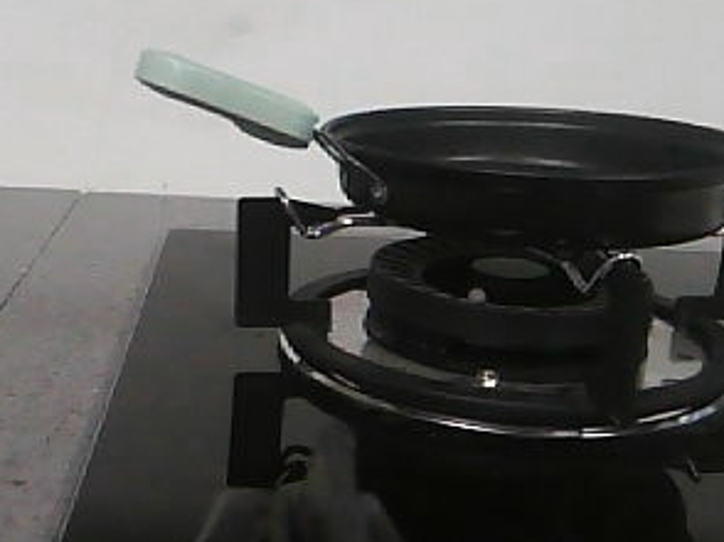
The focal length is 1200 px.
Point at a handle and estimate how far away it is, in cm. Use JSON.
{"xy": [272, 117], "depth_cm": 37.6}
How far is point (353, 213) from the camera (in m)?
0.426
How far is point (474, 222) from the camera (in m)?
0.377
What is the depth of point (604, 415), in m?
0.396
